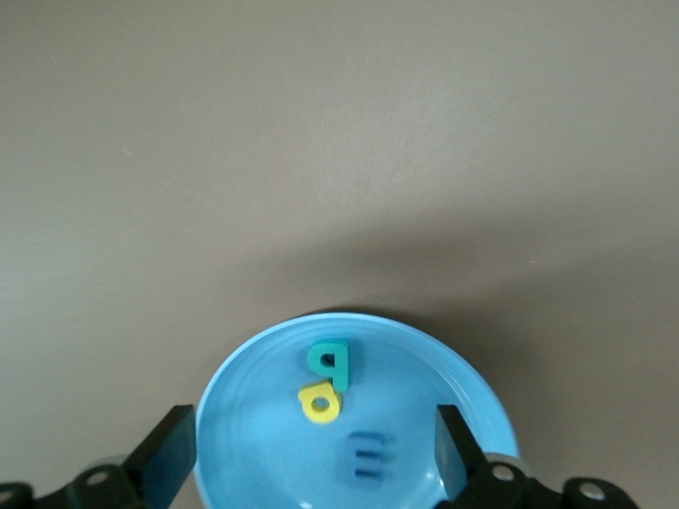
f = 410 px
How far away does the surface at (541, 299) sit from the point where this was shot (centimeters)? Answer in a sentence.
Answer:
The distance from the camera to the surface at (541, 299) comes out to 23.9 centimetres.
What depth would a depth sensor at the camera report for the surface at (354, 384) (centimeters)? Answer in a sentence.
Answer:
The distance between the lens and the surface at (354, 384) is 25.6 centimetres.
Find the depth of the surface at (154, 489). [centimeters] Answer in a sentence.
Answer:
By my estimate, the surface at (154, 489) is 11.7 centimetres from the camera.
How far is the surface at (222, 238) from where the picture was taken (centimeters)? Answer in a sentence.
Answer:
The scene depth at the surface at (222, 238) is 25.8 centimetres.
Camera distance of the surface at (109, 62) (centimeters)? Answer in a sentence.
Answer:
From the viewpoint of this photo, the surface at (109, 62) is 25.0 centimetres away.
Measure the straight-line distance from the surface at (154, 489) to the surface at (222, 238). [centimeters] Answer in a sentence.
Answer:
The 3D distance between the surface at (154, 489) and the surface at (222, 238) comes to 16.3 centimetres.
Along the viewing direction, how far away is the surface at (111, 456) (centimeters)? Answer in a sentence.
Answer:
Looking through the camera, the surface at (111, 456) is about 28.4 centimetres away.
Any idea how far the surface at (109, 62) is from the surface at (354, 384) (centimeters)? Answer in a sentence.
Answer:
From the surface at (109, 62) to the surface at (354, 384) it is 25.0 centimetres.
